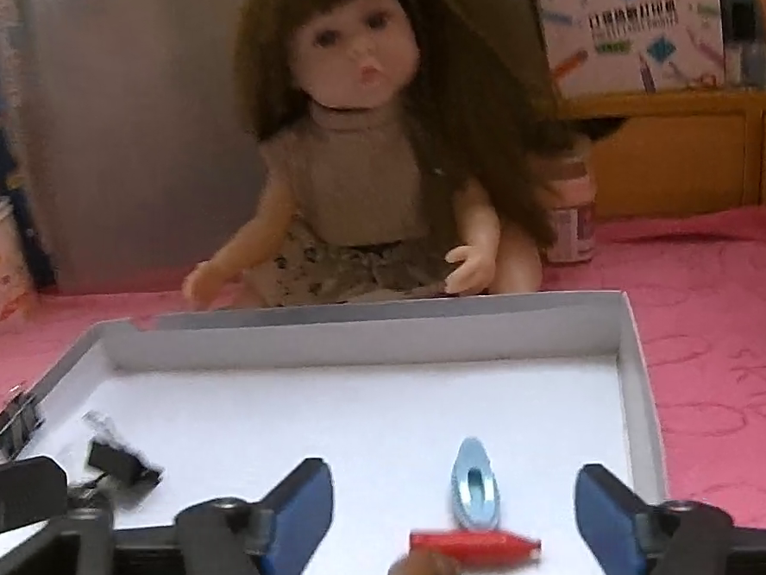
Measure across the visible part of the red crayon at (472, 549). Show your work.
Actual size ≈ 4.4 cm
Endpoints: (410, 548), (540, 551)
Apparent size = sqrt((540 - 410)^2 + (551 - 548)^2) = 130 px
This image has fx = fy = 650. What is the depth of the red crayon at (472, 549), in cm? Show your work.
Depth = focal length * actual size / apparent size = 650 * 4.4 / 130 = 22.0 cm
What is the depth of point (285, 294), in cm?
39.1
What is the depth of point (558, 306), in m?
0.298
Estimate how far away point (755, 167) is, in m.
0.390
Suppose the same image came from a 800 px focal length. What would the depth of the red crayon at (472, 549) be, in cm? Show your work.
Depth = focal length * actual size / apparent size = 800 * 4.4 / 130 = 27.1 cm
